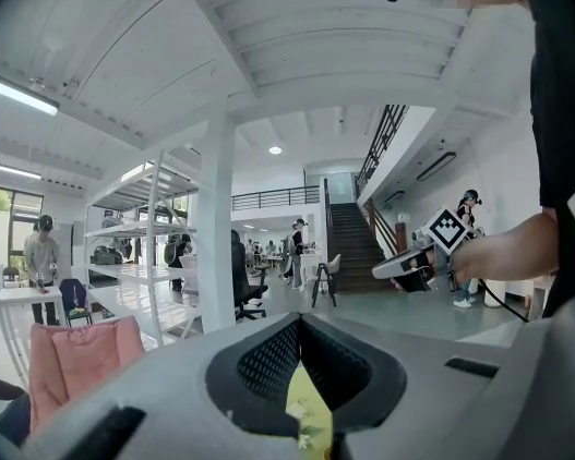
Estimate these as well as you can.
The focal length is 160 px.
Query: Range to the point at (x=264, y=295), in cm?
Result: 307.3 centimeters
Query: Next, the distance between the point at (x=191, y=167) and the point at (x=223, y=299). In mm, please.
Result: 6751 millimeters
